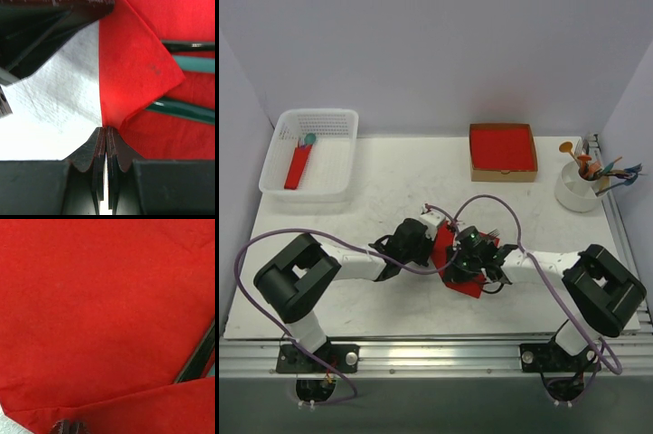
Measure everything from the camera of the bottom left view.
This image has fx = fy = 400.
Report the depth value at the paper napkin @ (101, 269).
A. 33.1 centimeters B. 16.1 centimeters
B.
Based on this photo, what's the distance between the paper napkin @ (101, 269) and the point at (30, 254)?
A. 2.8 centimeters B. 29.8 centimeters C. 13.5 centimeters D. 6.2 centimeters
A.
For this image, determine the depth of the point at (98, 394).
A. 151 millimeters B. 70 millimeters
A.
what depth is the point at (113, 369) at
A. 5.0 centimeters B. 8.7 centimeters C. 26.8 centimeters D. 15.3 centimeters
D.
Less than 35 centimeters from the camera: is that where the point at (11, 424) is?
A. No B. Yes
B.
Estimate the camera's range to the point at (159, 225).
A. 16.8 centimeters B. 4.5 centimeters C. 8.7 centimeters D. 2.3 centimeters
A.
